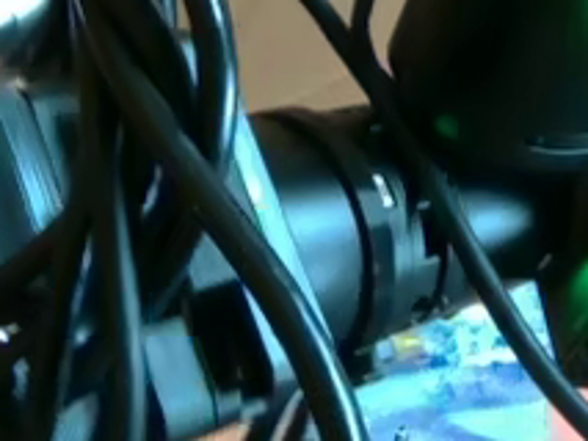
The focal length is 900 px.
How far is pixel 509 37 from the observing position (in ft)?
0.558

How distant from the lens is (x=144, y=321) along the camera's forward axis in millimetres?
133

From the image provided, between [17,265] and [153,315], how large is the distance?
0.80 inches

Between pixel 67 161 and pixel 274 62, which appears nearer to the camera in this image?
pixel 67 161

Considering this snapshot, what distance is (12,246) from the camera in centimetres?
14.5

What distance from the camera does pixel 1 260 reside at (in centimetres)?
14.6

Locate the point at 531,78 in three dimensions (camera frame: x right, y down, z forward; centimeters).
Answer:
(4.7, -2.8, 17.4)

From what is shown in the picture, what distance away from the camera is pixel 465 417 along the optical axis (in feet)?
3.703

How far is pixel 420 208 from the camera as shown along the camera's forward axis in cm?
19.5

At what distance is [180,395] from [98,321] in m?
0.020

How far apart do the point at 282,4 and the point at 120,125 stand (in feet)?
2.562

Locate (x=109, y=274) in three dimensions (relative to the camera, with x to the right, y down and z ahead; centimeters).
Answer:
(-2.4, 0.7, 12.2)

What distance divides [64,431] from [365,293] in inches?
2.78

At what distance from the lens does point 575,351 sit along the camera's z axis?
219 mm

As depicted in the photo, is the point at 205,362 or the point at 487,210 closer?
the point at 205,362

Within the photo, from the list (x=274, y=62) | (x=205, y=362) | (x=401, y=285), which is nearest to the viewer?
(x=205, y=362)

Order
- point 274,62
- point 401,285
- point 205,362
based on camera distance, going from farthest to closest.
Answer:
point 274,62 → point 401,285 → point 205,362

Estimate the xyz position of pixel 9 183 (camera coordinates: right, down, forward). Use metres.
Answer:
(-0.045, -0.006, 0.147)

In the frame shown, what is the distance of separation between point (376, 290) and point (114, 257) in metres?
0.079

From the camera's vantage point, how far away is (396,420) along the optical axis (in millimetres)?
1147

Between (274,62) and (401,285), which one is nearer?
(401,285)

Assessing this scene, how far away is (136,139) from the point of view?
11.4cm
